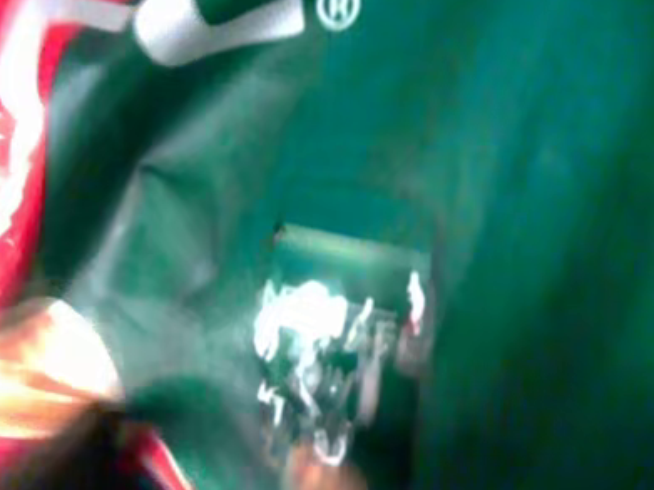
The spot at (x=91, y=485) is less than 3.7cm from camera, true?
no
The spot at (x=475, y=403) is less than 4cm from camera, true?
no
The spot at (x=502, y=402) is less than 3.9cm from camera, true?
no
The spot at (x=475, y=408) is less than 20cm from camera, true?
yes
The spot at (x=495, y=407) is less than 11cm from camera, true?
yes
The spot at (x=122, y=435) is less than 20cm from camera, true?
yes
